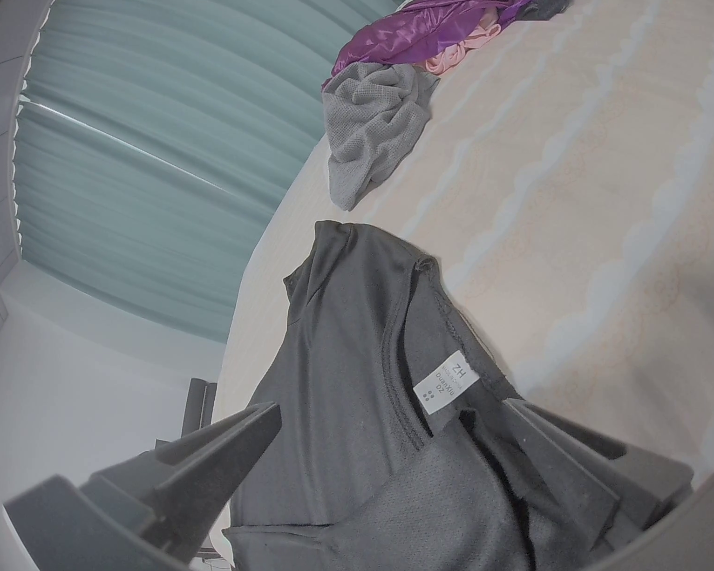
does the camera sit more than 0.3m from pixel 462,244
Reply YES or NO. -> NO
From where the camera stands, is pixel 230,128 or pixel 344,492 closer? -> pixel 344,492
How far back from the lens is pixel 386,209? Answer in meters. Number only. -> 0.25
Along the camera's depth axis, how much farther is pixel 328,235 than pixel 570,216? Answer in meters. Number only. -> 0.20
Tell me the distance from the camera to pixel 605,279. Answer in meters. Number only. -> 0.07
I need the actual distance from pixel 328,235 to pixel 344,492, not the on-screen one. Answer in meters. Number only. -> 0.26
